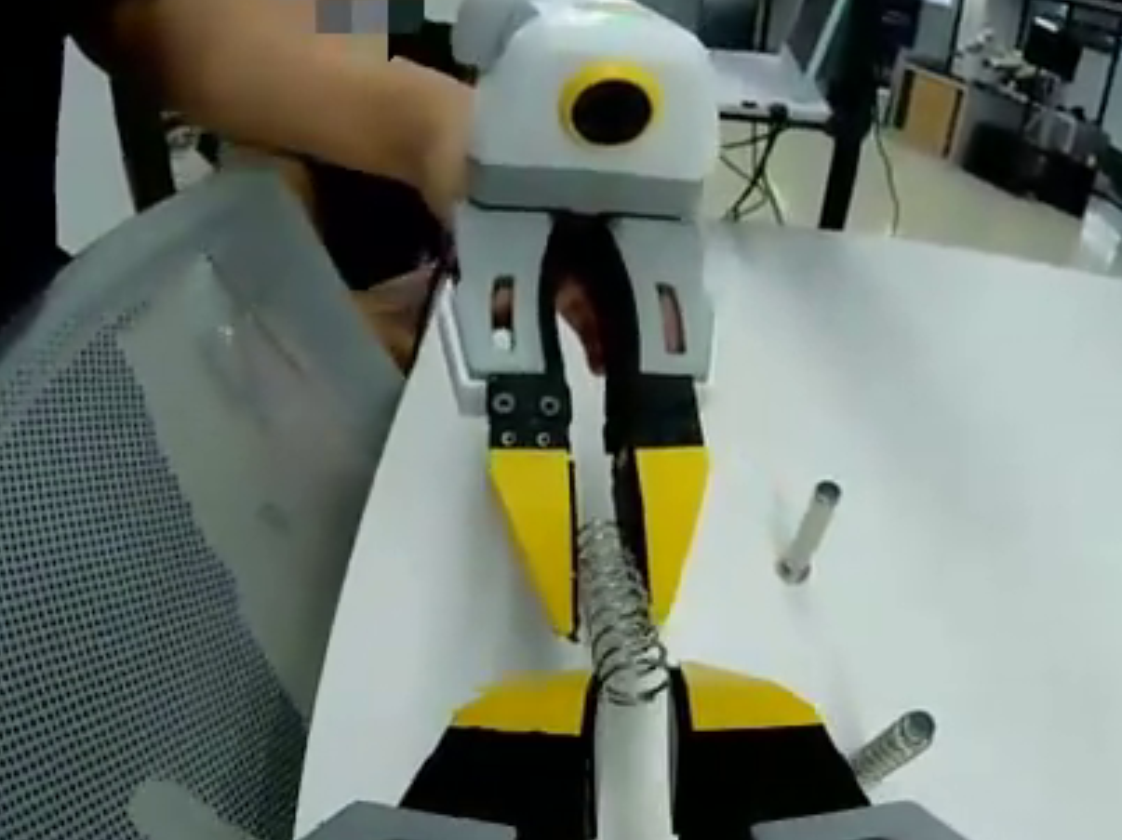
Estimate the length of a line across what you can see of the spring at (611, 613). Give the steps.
Actual span ≈ 1.6 cm
Edge pixels: (584, 622), (648, 603)
Span in the image = √((648 - 584)² + (622 - 603)²) = 67 px
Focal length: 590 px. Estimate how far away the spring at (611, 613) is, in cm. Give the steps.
Distance from the camera = focal length × actual span / span in the image = 590 × 1.6 / 67 = 14.1 cm
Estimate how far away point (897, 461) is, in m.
0.332
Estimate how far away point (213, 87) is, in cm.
21.7
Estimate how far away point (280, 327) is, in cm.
27.7
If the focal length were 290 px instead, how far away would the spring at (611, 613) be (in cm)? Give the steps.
Distance from the camera = focal length × actual span / span in the image = 290 × 1.6 / 67 = 6.9 cm
